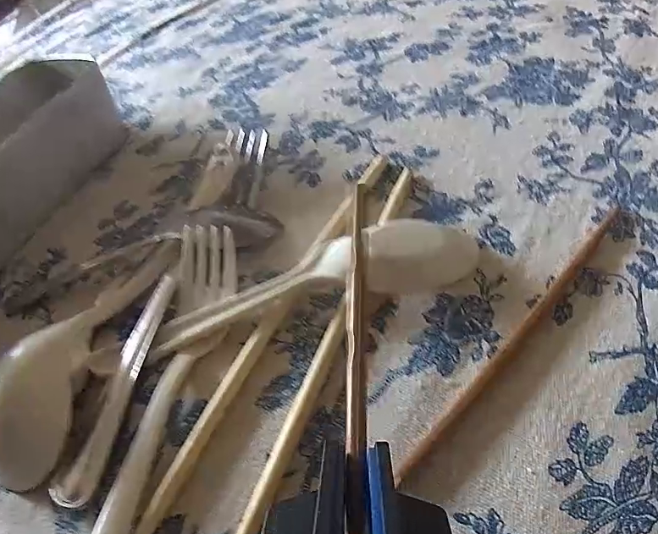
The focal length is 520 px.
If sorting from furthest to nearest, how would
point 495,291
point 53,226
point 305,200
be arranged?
point 53,226 → point 305,200 → point 495,291

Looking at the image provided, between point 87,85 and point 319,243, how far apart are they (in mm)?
172

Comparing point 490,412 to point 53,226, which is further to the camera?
point 53,226

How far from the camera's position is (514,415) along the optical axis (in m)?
0.149

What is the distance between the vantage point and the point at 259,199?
0.776ft

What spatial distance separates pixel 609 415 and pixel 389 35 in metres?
0.283

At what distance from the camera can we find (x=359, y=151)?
0.809 feet

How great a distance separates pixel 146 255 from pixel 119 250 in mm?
18

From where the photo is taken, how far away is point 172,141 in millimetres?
286

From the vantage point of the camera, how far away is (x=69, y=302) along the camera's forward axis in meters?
0.217

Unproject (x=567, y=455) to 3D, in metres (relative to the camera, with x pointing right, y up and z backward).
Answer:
(0.071, -0.055, -0.137)

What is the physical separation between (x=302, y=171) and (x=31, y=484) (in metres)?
0.178

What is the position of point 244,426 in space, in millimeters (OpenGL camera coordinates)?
(-28, -51, -163)

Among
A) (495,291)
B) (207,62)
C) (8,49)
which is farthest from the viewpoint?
(8,49)

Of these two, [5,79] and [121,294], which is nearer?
[121,294]

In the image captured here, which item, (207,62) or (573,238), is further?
(207,62)

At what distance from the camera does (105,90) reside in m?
0.275

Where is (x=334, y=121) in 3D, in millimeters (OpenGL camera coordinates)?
(3, 77, -267)

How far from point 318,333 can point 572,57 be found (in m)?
0.244

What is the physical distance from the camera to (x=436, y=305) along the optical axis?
18.1 cm

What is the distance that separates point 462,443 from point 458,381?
0.070ft

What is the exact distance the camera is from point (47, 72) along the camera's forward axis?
0.312 meters

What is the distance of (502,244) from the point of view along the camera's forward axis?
19.4 centimetres
